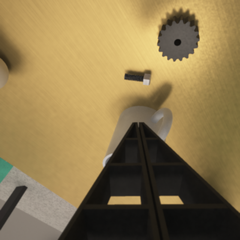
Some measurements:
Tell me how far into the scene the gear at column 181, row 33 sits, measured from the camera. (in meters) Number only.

0.158

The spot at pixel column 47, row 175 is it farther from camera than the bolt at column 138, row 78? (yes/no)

Yes.

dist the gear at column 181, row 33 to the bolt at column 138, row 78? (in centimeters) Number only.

6.5

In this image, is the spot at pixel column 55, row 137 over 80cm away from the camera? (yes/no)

No.

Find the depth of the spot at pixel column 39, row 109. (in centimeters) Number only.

30.7

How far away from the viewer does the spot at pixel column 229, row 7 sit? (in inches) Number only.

5.9

